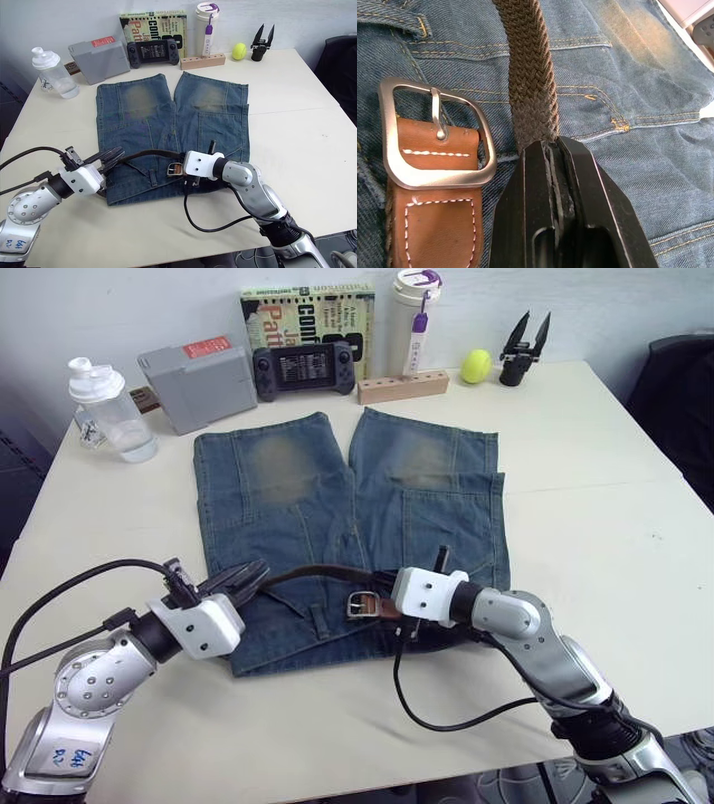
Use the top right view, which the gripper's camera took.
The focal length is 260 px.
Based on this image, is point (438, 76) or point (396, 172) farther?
point (438, 76)

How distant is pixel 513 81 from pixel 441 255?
0.275ft

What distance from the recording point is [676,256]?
171mm

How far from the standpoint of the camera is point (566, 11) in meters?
0.244

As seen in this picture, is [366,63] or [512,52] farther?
[512,52]

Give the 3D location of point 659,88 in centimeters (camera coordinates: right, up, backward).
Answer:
(13.1, 4.8, -26.8)

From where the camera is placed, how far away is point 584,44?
0.232 meters

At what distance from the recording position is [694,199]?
0.208 meters

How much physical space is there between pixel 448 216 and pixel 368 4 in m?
0.099

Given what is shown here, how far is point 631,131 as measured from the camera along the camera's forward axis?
20.0 centimetres

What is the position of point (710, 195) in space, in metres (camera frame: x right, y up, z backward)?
(0.154, -0.054, -0.224)

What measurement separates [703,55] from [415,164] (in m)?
0.581

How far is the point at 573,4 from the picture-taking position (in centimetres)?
25.7

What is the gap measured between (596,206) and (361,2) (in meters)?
0.126

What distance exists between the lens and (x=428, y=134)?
3.68 inches

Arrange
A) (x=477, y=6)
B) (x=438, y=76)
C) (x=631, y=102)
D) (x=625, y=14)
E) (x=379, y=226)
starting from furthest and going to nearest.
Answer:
(x=625, y=14) > (x=631, y=102) > (x=477, y=6) > (x=438, y=76) > (x=379, y=226)

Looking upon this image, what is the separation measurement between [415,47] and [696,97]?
0.273m

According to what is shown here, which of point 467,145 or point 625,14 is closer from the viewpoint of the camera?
point 467,145

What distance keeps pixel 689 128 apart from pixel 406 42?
256 mm

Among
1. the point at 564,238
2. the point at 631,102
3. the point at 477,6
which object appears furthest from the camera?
the point at 631,102

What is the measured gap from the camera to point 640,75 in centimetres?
26.3

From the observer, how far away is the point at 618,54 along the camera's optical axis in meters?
0.263

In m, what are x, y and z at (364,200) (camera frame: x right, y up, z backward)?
(-0.058, -0.022, -0.085)
